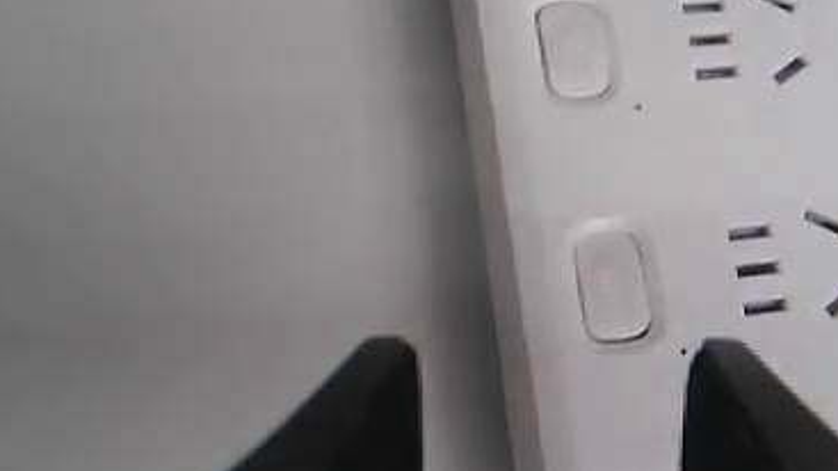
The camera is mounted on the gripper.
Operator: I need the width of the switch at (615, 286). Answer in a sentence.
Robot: That'd be about 0.011 m.
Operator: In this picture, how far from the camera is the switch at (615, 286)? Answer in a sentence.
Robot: It's 0.181 m away.
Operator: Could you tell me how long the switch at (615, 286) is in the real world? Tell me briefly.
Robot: Looks like 0.018 m.
